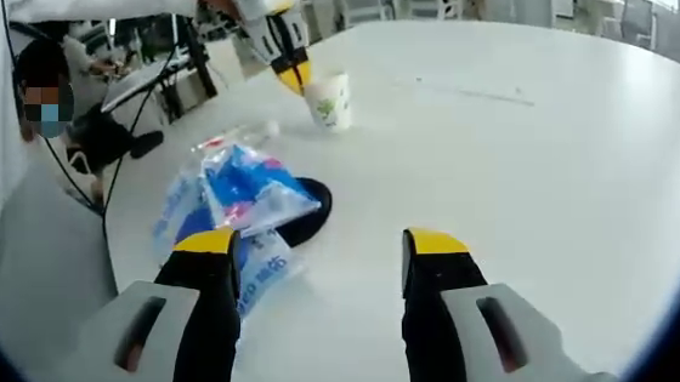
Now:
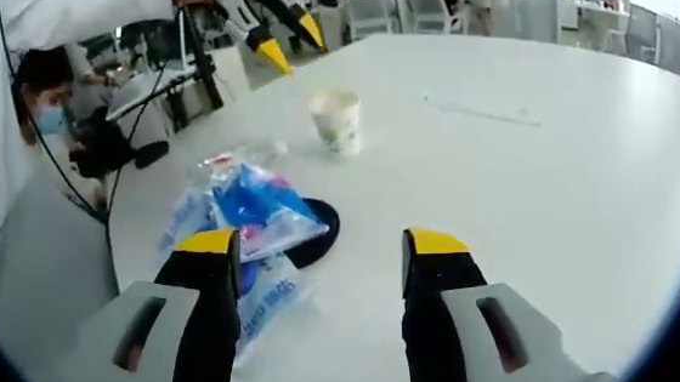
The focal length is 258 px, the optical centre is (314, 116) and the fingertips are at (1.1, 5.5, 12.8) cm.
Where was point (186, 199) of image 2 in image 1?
[179, 183]
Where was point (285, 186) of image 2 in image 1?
[278, 166]
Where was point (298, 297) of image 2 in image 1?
[289, 273]
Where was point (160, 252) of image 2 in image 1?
[154, 238]
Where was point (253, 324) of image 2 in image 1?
[245, 303]
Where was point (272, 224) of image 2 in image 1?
[262, 199]
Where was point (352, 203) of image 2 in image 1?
[345, 182]
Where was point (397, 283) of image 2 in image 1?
[396, 277]
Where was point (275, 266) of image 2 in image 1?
[266, 243]
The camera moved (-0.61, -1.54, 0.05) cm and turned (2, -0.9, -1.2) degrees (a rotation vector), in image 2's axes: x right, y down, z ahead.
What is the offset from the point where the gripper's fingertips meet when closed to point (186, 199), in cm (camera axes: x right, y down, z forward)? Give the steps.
In image 1: (179, 183)
Lens distortion: too large to triangulate
Depth ≈ 28.8 cm
Right of the camera ≈ -16.4 cm
Down from the camera ≈ 10.7 cm
From the fingertips = (right, down, depth) - fingertips = (-16.4, 10.7, 28.8) - (1.1, 5.5, 12.8) = (-17.5, 5.2, 16.0) cm
Between the fingers? no
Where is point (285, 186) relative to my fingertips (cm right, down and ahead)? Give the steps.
In image 1: (278, 166)
Lens distortion: too large to triangulate
Depth ≈ 31.7 cm
Right of the camera ≈ -3.6 cm
Down from the camera ≈ 8.9 cm
From the fingertips = (right, down, depth) - fingertips = (-3.6, 8.9, 31.7) - (1.1, 5.5, 12.8) = (-4.7, 3.4, 18.9) cm
Between the fingers? no
